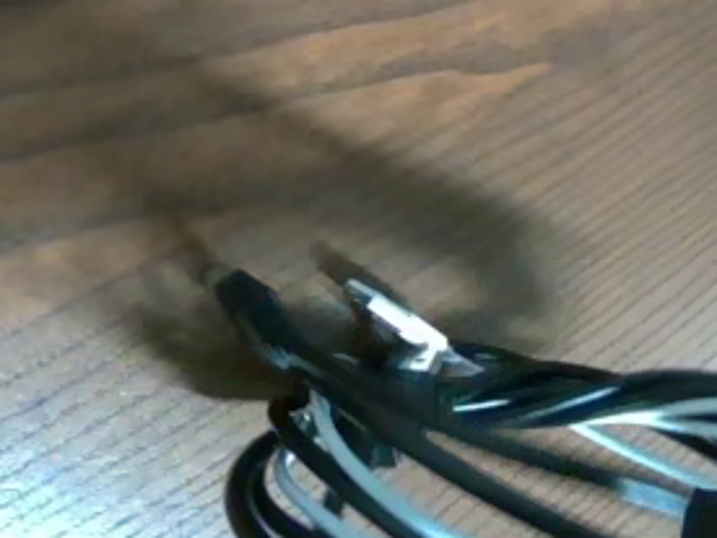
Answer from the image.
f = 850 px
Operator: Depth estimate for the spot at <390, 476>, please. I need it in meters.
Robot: 0.212
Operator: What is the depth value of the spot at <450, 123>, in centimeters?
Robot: 22.4
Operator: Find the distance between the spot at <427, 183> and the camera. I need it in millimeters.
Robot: 220
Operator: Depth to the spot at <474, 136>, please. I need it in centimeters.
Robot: 22.8
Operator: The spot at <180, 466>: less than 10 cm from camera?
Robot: No
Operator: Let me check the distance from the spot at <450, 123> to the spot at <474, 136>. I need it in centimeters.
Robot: 0.9
